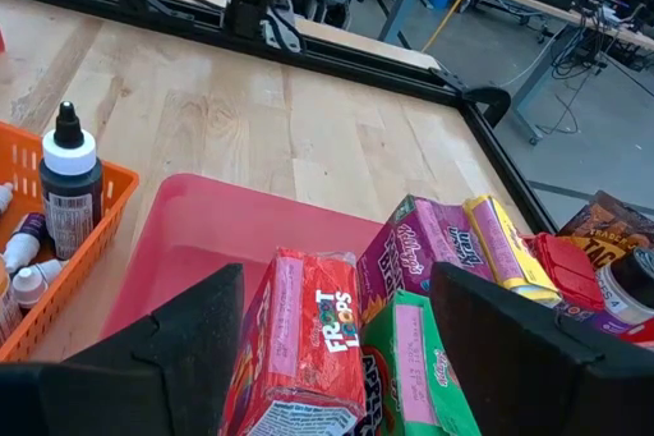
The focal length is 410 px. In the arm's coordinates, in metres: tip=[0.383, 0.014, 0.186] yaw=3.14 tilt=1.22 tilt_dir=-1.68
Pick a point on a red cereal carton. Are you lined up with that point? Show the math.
Red cereal carton: at (298, 382)
Going straight down, the gripper lands at: (274, 389)
Gap right in the picture ≈ 0.009 m
Gap up in the picture ≈ 0.003 m
Picture right, in the arm's axes = (cos(yaw), sin(yaw)) = (cos(3.14), sin(3.14)) = (-1.000, 0.002)
Picture up, in the arm's axes = (-sin(yaw), cos(yaw)) = (-0.002, -1.000)
Move = gap right × picture right + gap up × picture up = 0.009 × (-1.000, 0.002) + 0.003 × (-0.002, -1.000) = (-0.009, -0.003) m
Target = tip + move = (0.383, 0.014) + (-0.009, -0.003) = (0.374, 0.011) m
Length of the move = √((-0.009)² + (-0.003)²) = 0.009 m
Lined up (within 0.02 m)? 0.009 < 0.02, so yes
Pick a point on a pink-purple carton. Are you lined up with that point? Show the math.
Pink-purple carton: at (425, 235)
Going straight down, the gripper lands at: (274, 389)
Gap right in the picture ≈ 0.084 m
Gap up in the picture ≈ 0.097 m
Picture right, in the arm's axes = (cos(yaw), sin(yaw)) = (cos(3.14), sin(3.14)) = (-1.000, 0.002)
Picture up, in the arm's axes = (-sin(yaw), cos(yaw)) = (-0.002, -1.000)
Move = gap right × picture right + gap up × picture up = 0.084 × (-1.000, 0.002) + 0.097 × (-0.002, -1.000) = (-0.084, -0.097) m
Target = tip + move = (0.383, 0.014) + (-0.084, -0.097) = (0.299, -0.083) m
Length of the move = √((-0.084)² + (-0.097)²) = 0.128 m
Lined up (within 0.02 m)? 0.128 ≥ 0.02, so no
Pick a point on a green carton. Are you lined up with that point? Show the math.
Green carton: at (417, 405)
Going straight down, the gripper lands at: (274, 389)
Gap right in the picture ≈ 0.059 m
Gap up in the picture ≈ 0.001 m
Picture right, in the arm's axes = (cos(yaw), sin(yaw)) = (cos(3.14), sin(3.14)) = (-1.000, 0.002)
Picture up, in the arm's axes = (-sin(yaw), cos(yaw)) = (-0.002, -1.000)
Move = gap right × picture right + gap up × picture up = 0.059 × (-1.000, 0.002) + 0.001 × (-0.002, -1.000) = (-0.059, -0.001) m
Target = tip + move = (0.383, 0.014) + (-0.059, -0.001) = (0.324, 0.013) m
Length of the move = √((-0.059)² + (-0.001)²) = 0.059 m
Lined up (within 0.02 m)? 0.059 ≥ 0.02, so no
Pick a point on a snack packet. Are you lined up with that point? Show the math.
Snack packet: at (607, 229)
Going straight down, the gripper lands at: (274, 389)
Gap right in the picture ≈ 0.287 m
Gap up in the picture ≈ 0.178 m
Picture right, in the arm's axes = (cos(yaw), sin(yaw)) = (cos(3.14), sin(3.14)) = (-1.000, 0.002)
Picture up, in the arm's axes = (-sin(yaw), cos(yaw)) = (-0.002, -1.000)
Move = gap right × picture right + gap up × picture up = 0.287 × (-1.000, 0.002) + 0.178 × (-0.002, -1.000) = (-0.287, -0.177) m
Target = tip + move = (0.383, 0.014) + (-0.287, -0.177) = (0.096, -0.163) m
Length of the move = √((-0.287)² + (-0.177)²) = 0.337 m
Lined up (within 0.02 m)? 0.337 ≥ 0.02, so no
